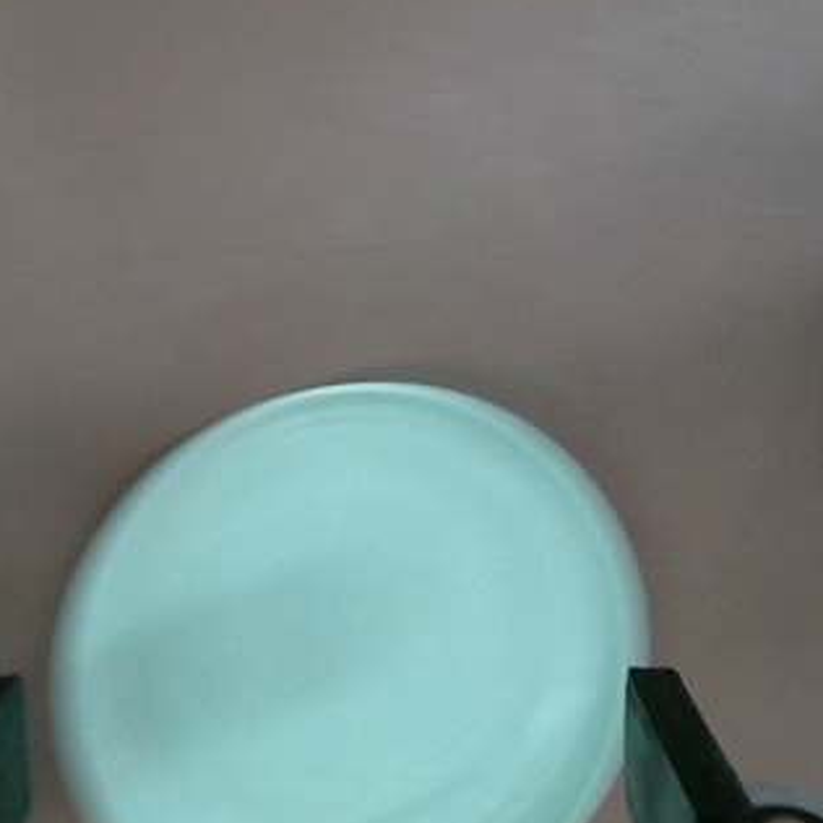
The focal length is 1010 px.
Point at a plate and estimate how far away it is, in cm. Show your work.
Position in the image: (350, 641)
Endpoints: (55, 655), (644, 655)
Apparent size = 644 - 55 = 589 px
True size ~ 21.2 cm
Depth = focal length * true size / apparent size = 1010 * 21.2 / 589 = 36.4 cm
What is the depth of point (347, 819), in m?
0.366
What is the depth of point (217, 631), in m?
0.357
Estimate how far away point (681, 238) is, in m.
0.391
